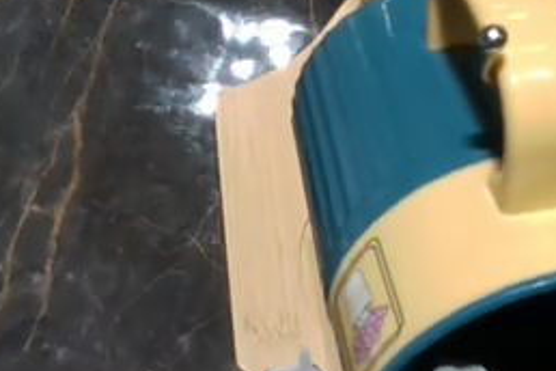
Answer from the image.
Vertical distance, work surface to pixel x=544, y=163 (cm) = 19.0
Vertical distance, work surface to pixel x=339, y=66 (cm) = 14.4
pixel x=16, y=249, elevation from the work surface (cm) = 0.0
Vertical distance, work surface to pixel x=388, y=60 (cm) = 15.8
